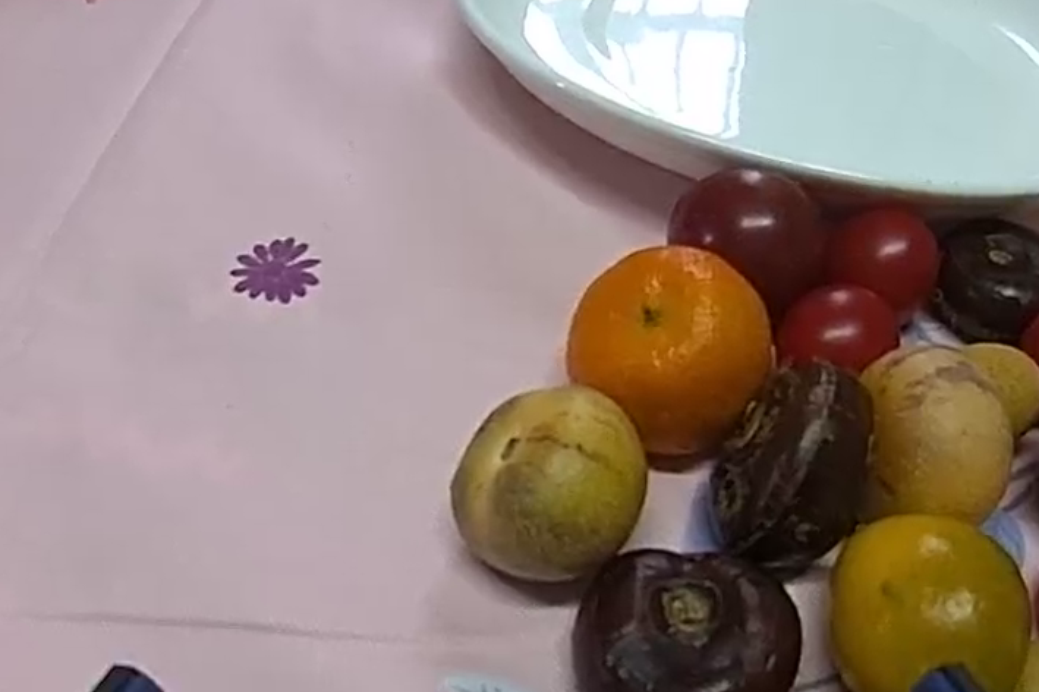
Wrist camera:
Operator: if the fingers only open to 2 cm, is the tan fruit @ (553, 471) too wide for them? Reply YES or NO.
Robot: YES
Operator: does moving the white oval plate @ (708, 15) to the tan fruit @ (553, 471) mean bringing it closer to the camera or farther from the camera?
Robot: closer
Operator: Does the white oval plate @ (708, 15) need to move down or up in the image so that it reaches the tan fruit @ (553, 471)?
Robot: down
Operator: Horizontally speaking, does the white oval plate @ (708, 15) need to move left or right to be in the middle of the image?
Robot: left
